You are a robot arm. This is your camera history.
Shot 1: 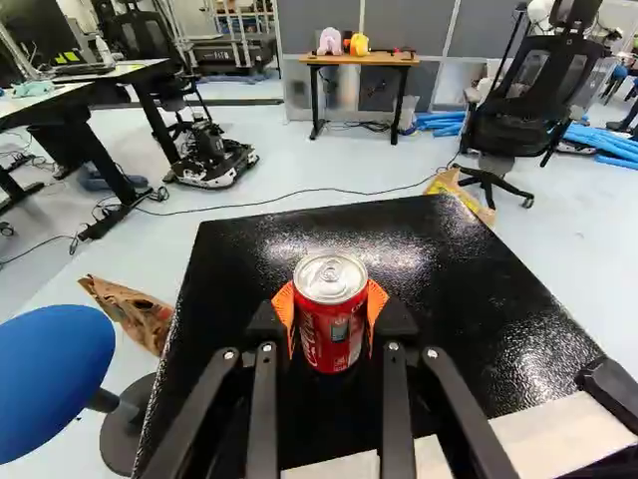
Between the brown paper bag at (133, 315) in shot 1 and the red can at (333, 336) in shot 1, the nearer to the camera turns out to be the red can.
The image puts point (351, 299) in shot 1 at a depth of 16.1cm.
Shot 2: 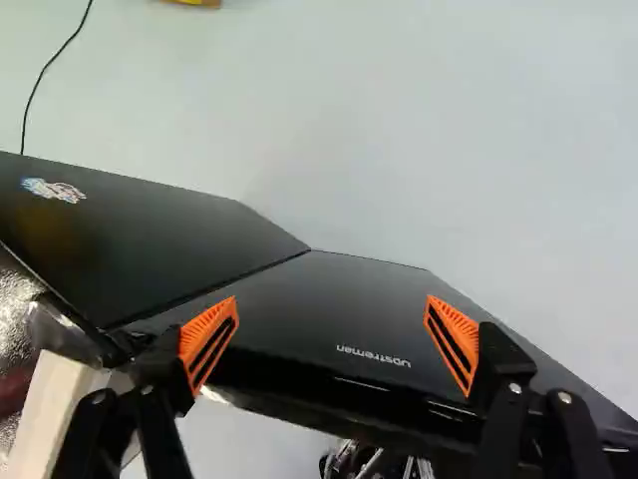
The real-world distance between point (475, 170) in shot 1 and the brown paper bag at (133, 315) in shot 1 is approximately 220.3cm.
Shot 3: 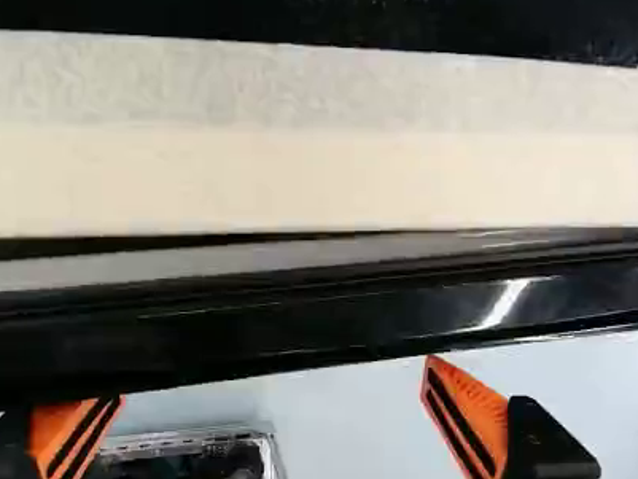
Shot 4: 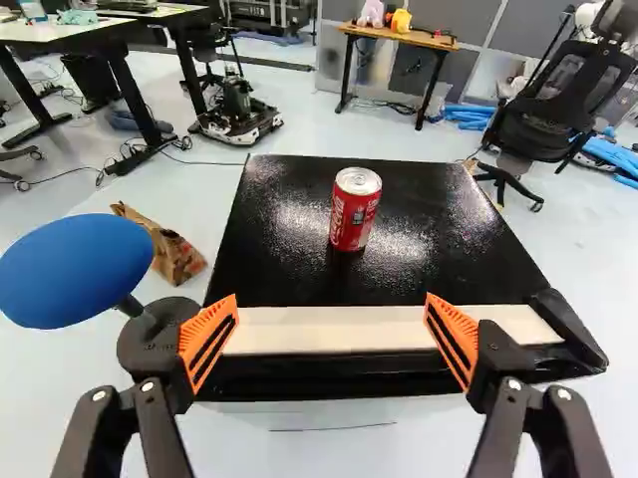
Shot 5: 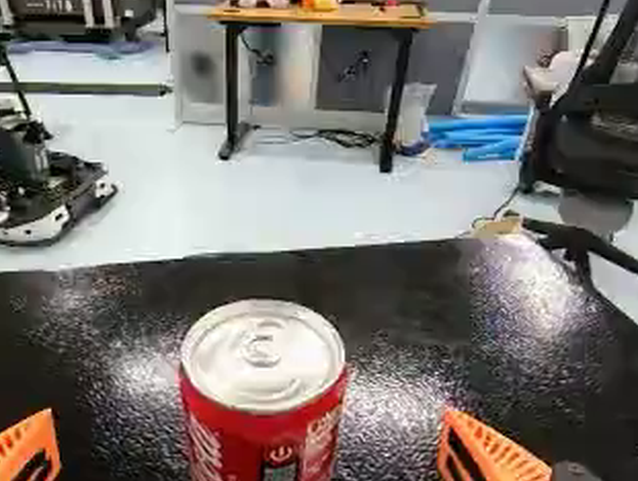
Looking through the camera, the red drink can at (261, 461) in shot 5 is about 14.5cm away.
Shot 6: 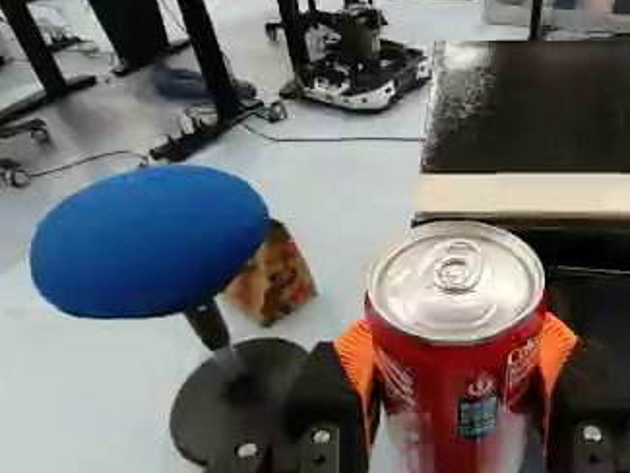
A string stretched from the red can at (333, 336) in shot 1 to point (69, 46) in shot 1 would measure 222.2cm.
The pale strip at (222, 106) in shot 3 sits 10.5cm from the camera.
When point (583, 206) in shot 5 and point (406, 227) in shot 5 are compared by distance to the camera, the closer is point (583, 206) in shot 5.
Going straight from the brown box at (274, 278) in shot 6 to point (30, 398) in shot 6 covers 63.4cm.
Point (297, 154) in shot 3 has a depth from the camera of 11.1cm.
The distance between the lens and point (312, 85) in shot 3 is 11.2cm.
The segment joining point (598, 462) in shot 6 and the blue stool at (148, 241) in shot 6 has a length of 67.9cm.
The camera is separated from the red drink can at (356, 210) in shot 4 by 27.8cm.
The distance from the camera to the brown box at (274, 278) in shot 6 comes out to 126.3cm.
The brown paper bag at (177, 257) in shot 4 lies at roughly 103.4cm from the camera.
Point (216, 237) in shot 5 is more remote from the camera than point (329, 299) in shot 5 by 164.1cm.
